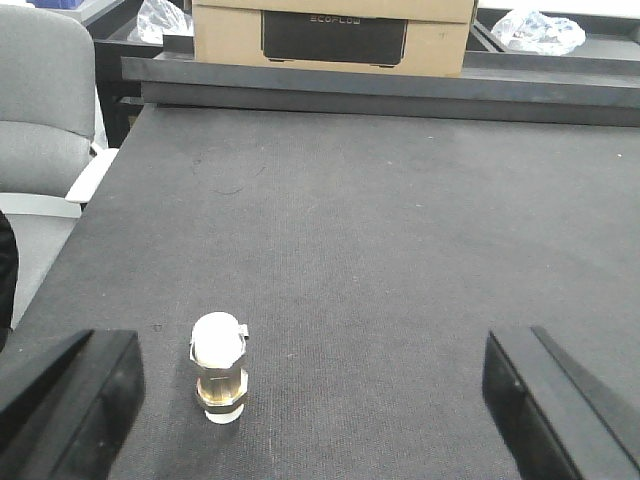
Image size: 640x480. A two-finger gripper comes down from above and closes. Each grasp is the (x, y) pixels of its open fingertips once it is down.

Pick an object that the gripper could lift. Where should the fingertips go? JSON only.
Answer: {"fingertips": [[175, 364], [258, 353]]}

